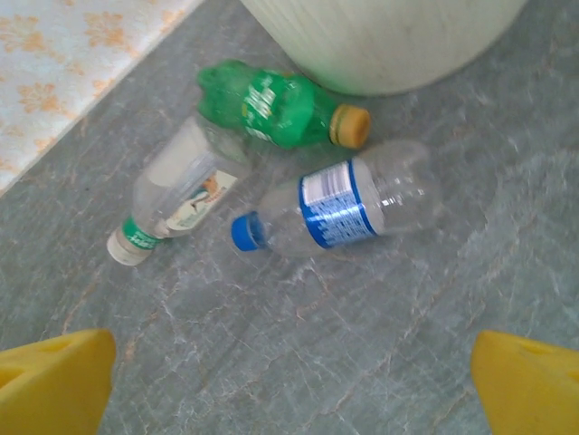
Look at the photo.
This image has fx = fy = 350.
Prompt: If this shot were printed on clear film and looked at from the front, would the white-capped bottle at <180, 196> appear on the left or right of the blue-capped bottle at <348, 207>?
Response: Left

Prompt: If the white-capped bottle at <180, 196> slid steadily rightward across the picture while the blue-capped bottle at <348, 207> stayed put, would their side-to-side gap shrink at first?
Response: Yes

